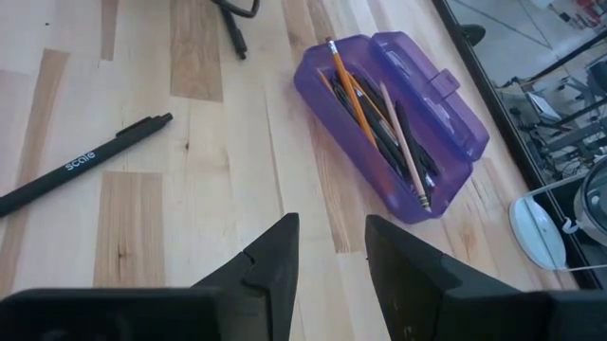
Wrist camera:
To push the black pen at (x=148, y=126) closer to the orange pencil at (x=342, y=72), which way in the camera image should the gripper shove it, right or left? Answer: right
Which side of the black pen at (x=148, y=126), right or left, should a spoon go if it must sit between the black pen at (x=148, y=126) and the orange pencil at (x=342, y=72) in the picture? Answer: right
